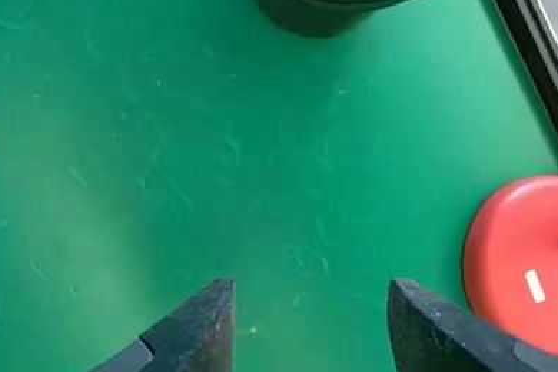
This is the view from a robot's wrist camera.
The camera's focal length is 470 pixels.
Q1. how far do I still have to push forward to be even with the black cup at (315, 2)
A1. 20.4 cm

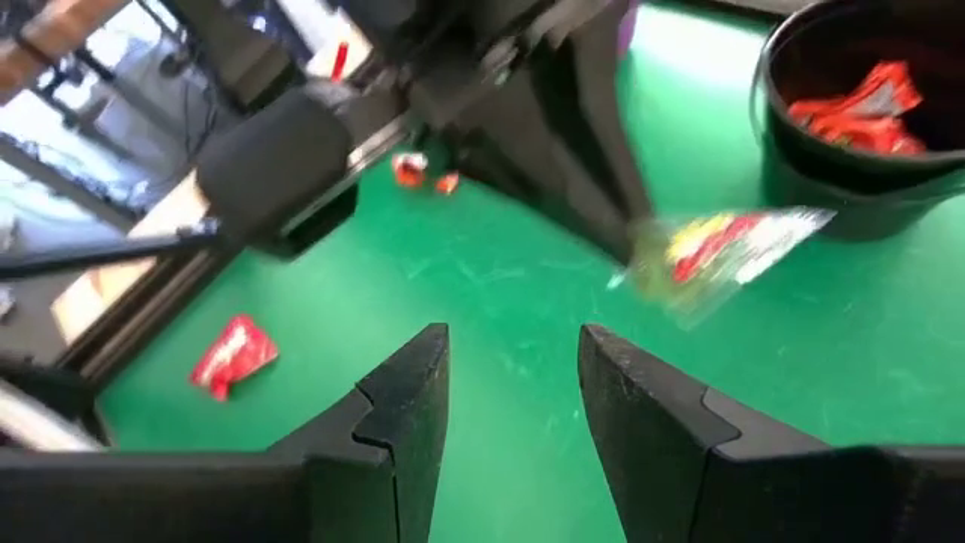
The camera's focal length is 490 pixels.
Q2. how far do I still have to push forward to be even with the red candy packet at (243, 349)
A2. 31.0 cm

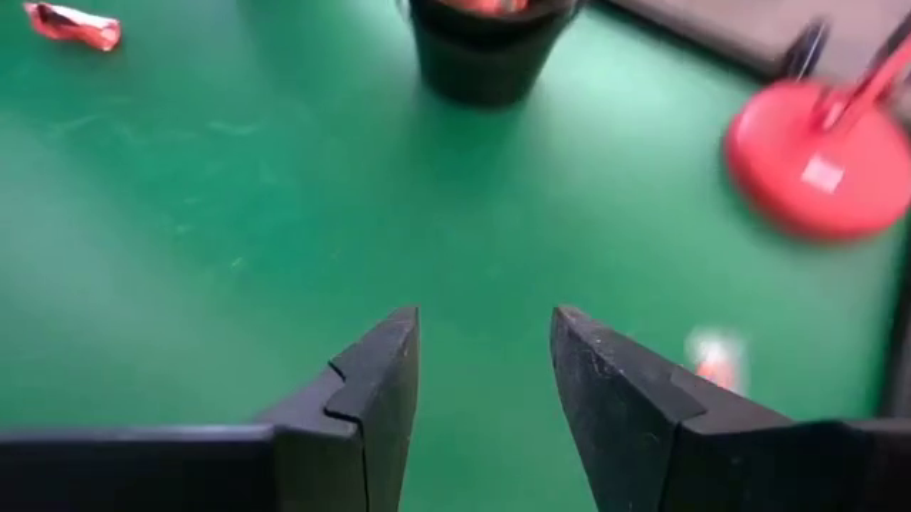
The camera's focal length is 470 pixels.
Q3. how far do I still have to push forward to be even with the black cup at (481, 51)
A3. 26.5 cm

